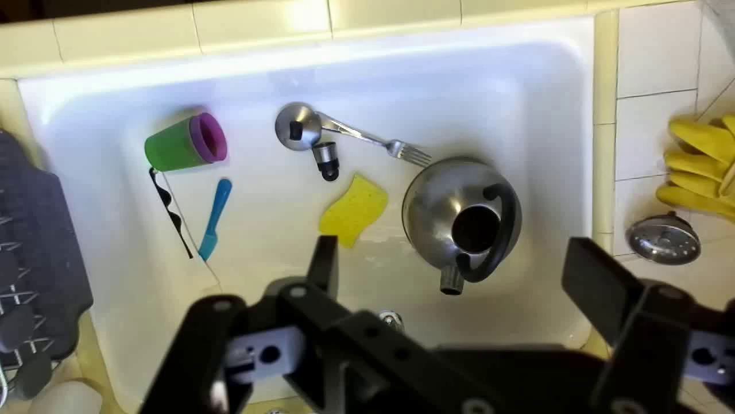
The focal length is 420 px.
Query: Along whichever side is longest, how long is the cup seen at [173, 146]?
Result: Approx. 9.1 centimeters
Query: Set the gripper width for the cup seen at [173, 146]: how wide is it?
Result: Approx. 5.0 centimeters
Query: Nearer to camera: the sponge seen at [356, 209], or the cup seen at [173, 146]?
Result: The cup
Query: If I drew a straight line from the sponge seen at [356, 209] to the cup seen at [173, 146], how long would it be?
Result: Approx. 22.3 centimeters
